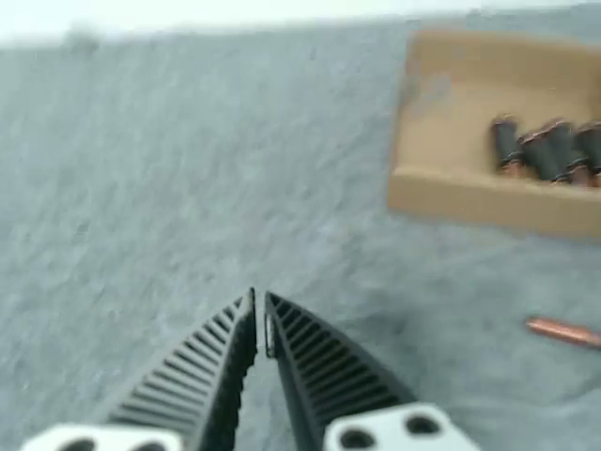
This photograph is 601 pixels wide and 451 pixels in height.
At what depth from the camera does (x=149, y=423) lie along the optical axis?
7.7cm

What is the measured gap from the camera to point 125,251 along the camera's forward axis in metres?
0.270

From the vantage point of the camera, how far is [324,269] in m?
0.261

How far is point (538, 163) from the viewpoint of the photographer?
0.939ft

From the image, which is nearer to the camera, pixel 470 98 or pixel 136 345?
pixel 136 345

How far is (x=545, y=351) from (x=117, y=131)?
0.322 meters

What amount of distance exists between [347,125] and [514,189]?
127 mm

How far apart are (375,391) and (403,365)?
150 mm

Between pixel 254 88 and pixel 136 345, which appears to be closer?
pixel 136 345

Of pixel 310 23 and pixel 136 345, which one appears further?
pixel 310 23

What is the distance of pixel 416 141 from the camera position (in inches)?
12.45

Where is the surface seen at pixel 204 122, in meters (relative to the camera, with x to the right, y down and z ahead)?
(-0.075, -0.082, 0.329)

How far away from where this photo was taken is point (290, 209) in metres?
0.284

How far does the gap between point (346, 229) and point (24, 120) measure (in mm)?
275

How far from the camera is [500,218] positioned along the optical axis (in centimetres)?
26.6

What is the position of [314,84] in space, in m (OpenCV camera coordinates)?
(0.011, -0.118, 0.347)

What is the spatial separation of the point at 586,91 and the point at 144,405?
381 millimetres

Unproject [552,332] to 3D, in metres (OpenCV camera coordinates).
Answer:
(0.136, 0.056, 0.229)

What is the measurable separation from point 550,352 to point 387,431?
19.8cm

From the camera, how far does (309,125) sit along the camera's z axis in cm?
32.3

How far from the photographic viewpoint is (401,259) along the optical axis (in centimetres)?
26.2
